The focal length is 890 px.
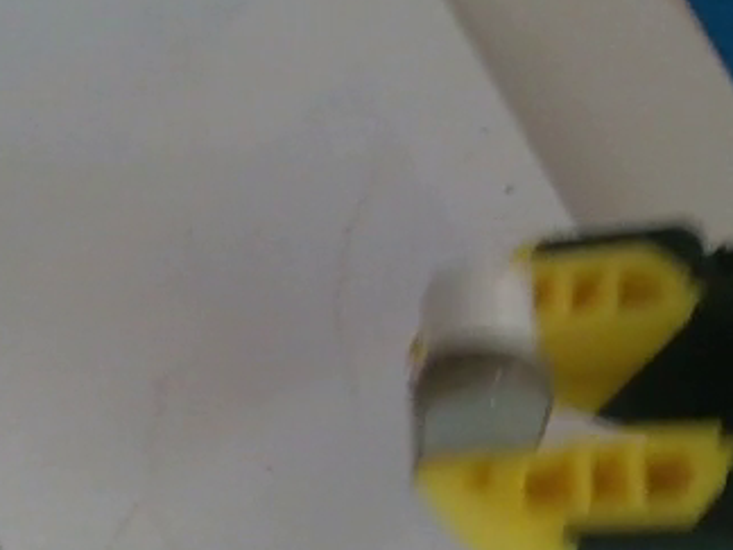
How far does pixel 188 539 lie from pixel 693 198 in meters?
0.503

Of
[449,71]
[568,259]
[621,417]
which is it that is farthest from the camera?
[449,71]

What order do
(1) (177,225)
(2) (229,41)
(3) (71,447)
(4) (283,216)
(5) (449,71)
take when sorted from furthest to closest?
(5) (449,71) → (2) (229,41) → (4) (283,216) → (1) (177,225) → (3) (71,447)

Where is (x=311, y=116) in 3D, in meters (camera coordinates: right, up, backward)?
(-0.031, 0.084, -0.489)

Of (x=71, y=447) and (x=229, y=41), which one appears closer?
(x=71, y=447)

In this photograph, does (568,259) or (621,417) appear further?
(621,417)

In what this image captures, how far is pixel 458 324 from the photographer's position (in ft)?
0.671

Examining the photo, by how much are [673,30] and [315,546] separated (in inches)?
19.12

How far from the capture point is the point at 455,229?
54.3 centimetres

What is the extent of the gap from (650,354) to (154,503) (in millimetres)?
180

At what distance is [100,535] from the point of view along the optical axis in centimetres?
28.5

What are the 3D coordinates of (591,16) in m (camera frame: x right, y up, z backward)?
(0.166, 0.190, -0.693)

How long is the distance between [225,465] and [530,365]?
0.567 feet

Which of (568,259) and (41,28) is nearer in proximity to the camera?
(568,259)

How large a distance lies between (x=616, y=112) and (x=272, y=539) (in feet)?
1.572

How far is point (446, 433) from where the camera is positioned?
19.6cm

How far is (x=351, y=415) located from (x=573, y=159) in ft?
1.274

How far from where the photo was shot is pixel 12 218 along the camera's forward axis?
32.1cm

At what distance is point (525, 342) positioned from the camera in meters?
0.204

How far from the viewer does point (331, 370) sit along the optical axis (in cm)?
40.5

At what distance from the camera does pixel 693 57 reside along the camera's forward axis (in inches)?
26.04

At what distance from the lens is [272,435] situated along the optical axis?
361 mm

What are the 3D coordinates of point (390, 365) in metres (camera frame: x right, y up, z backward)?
(0.011, -0.045, -0.438)
